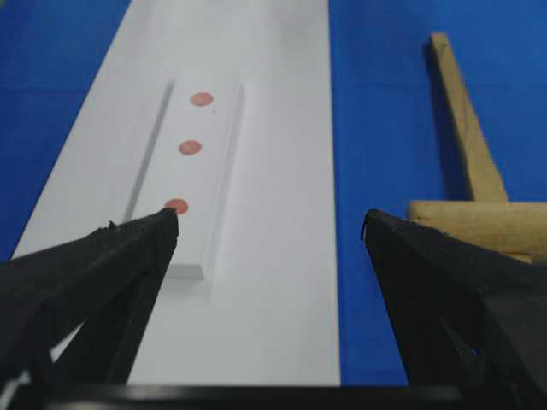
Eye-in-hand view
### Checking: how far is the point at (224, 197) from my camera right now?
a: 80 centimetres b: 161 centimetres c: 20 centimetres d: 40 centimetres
d

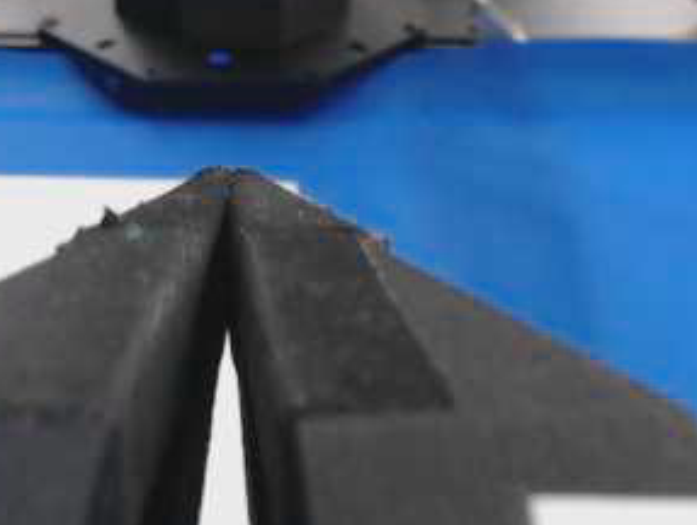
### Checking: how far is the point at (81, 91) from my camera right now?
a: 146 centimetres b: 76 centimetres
b

